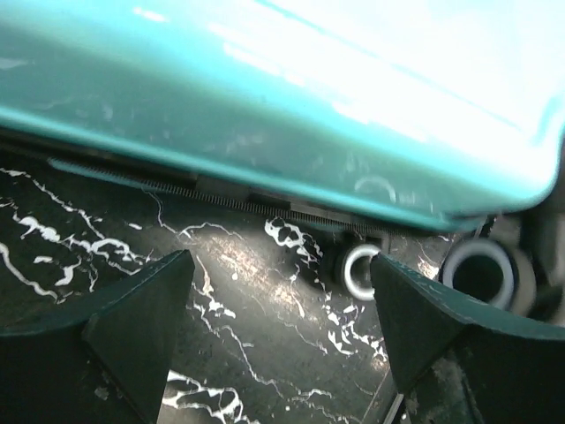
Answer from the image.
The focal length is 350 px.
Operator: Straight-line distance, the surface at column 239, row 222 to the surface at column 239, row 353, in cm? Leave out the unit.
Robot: 11.8
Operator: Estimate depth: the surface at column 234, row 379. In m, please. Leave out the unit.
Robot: 0.302
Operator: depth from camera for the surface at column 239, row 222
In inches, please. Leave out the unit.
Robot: 12.6
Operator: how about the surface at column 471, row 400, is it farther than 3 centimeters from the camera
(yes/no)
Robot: yes
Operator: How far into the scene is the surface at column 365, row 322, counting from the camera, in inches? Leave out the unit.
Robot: 14.2
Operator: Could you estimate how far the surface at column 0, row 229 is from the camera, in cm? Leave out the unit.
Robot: 25.0
